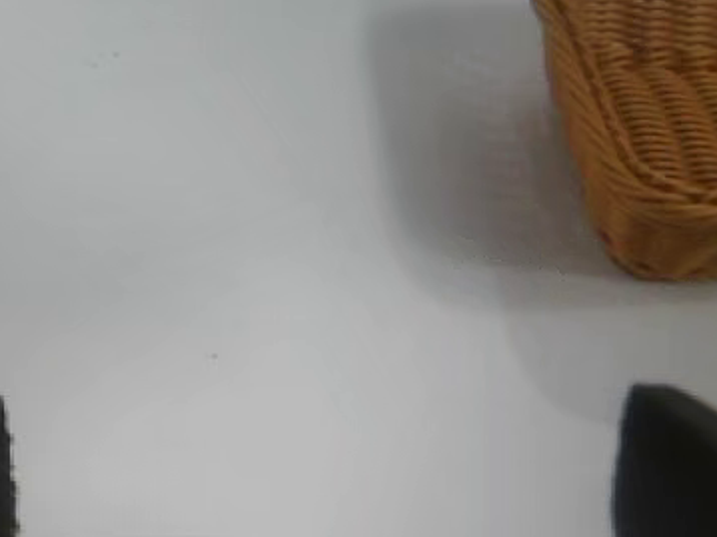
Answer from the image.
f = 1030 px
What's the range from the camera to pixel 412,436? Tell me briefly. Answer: 39.3 cm or so.
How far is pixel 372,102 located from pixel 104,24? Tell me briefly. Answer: I'd say 15.0 cm.
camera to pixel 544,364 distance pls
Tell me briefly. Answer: Roughly 42.0 cm.
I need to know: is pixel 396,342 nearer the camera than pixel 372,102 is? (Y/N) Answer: Y
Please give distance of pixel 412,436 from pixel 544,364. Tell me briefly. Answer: roughly 6.5 cm
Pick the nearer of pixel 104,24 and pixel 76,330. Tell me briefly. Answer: Pixel 76,330 is nearer.
